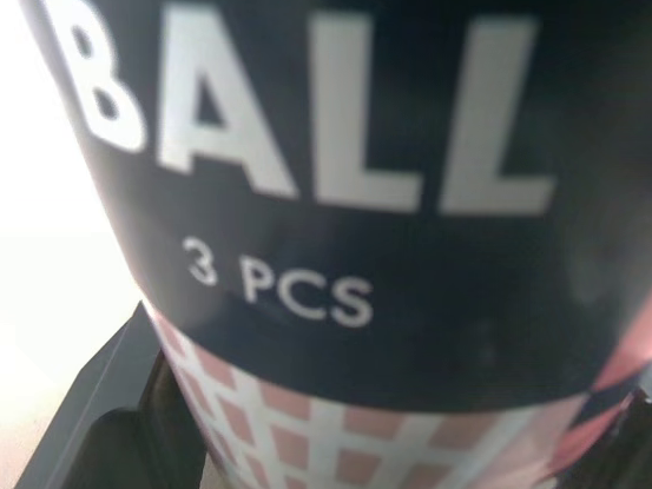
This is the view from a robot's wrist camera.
The actual distance between the spot at column 634, row 461 and the tube at pixel column 342, row 205 is close to 54 millimeters.
The real-world distance between the spot at column 610, row 259 and the spot at column 480, row 124 is approximately 17 millimeters.
By my estimate, the spot at column 634, row 461 is 59 millimeters from the camera.
The Euclidean distance from the spot at column 178, row 144 to the spot at column 496, row 229 measures 27 millimeters.
